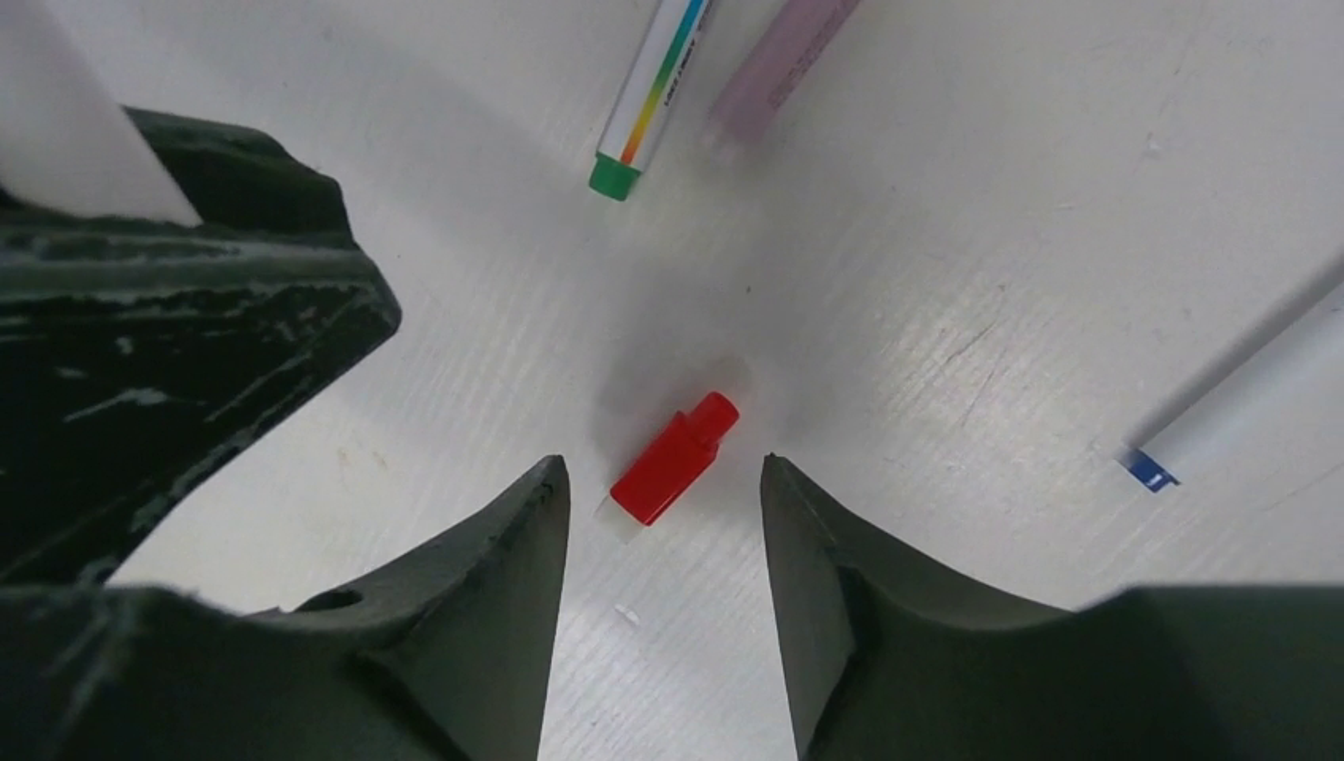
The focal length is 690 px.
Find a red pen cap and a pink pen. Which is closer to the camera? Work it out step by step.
Red pen cap: pixel (679, 455), depth ≈ 15.4 cm
Pink pen: pixel (782, 48), depth ≈ 13.3 cm
Compare the depths: 13.3 < 15.4
Closer to the camera: pink pen
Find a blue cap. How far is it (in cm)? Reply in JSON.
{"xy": [1140, 466], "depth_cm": 14.3}
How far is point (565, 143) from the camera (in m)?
0.15
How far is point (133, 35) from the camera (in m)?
0.16
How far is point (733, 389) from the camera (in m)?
0.16
